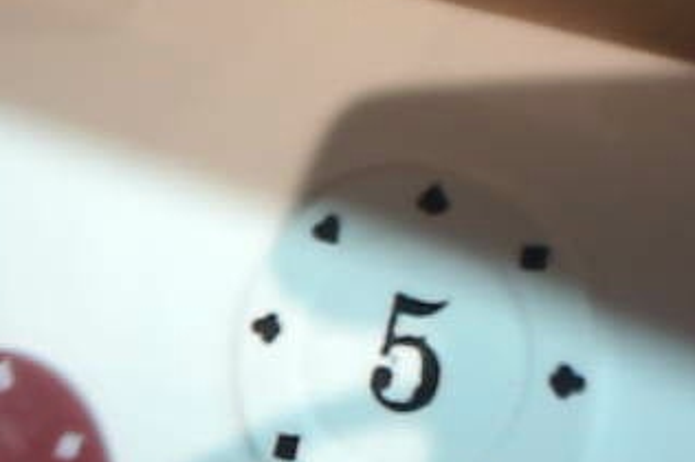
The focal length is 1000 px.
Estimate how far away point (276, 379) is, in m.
0.110
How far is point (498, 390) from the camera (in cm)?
10.3
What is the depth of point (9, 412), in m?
0.116
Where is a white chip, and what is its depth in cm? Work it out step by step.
Location: (421, 348)
Edge pixels: (248, 314), (587, 414)
Size in the image = √((587 − 248)² + (414 − 314)²) = 353 px
Physical size ≈ 3.8 cm
Distance from the camera = focal length × physical size ÷ size in the image = 1000 × 3.8 ÷ 353 = 10.8 cm
